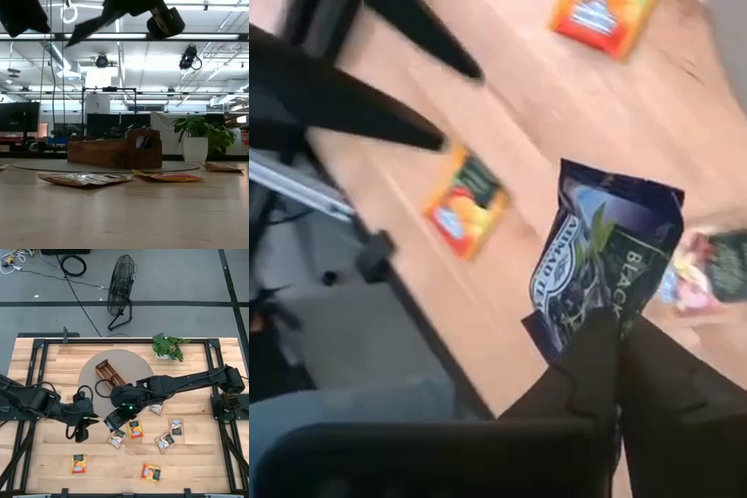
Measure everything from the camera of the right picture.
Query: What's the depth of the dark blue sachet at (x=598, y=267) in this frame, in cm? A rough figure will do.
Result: 11 centimeters
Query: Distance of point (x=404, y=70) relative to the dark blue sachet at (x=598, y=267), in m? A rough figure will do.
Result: 0.36 meters
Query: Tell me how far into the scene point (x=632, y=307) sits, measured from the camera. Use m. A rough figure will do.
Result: 0.10 meters
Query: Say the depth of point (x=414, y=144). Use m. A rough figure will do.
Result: 0.13 meters
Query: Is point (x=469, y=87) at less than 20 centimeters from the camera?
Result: Nope
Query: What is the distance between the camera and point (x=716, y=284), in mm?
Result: 257 millimeters
